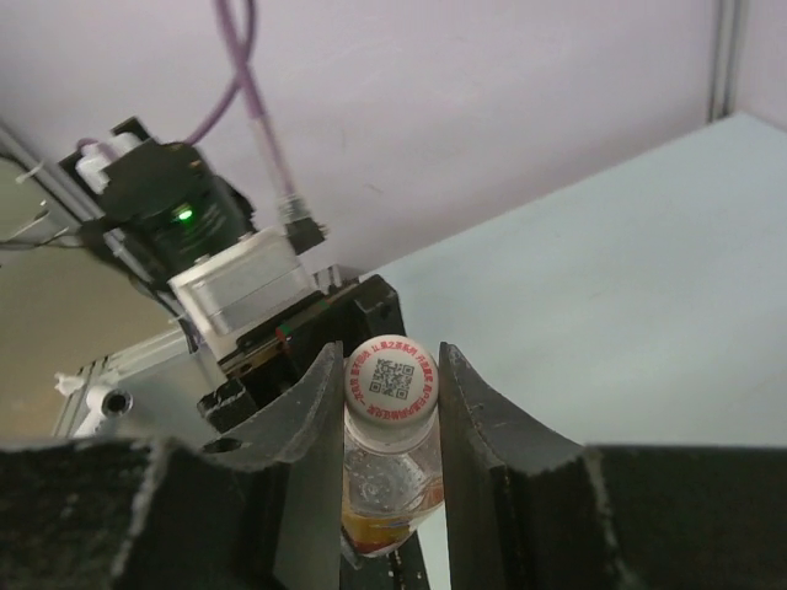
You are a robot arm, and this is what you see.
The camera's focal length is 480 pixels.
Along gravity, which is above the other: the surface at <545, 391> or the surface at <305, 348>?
Of the surface at <545, 391> and the surface at <305, 348>, the surface at <305, 348> is higher.
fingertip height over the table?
The tool tip's height over the table is 16.1 inches.
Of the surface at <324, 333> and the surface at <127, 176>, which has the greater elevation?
The one that's higher is the surface at <127, 176>.
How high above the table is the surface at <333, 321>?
Relative to the table, the height of the surface at <333, 321> is 13.8 inches.
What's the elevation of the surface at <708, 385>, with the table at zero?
Measured up from the table, the surface at <708, 385> is at 0.0 inches.
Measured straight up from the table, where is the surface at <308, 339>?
The surface at <308, 339> is 13.9 inches above the table.
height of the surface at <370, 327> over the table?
The surface at <370, 327> is 13.4 inches above the table.
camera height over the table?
The lens's height over the table is 20.4 inches.
